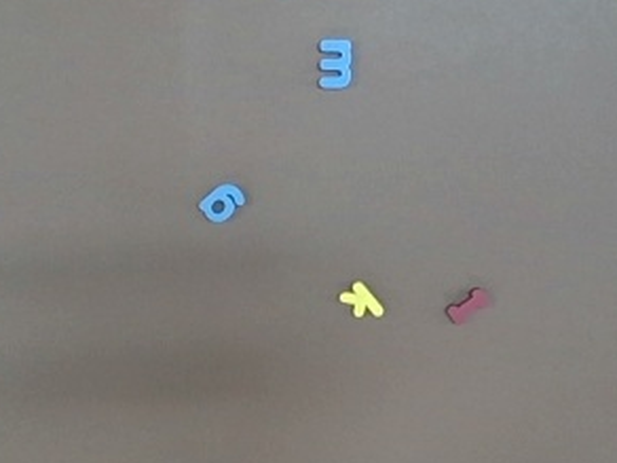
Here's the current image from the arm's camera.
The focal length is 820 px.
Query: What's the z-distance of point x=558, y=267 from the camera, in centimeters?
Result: 65.2 centimeters
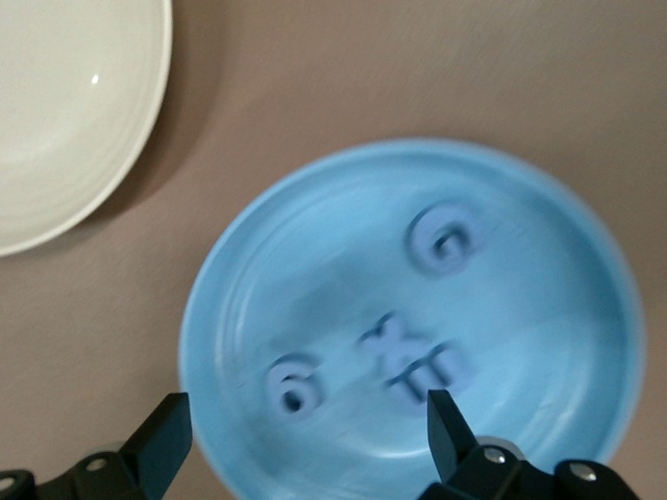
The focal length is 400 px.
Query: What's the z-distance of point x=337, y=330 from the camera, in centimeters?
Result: 19.5 centimeters
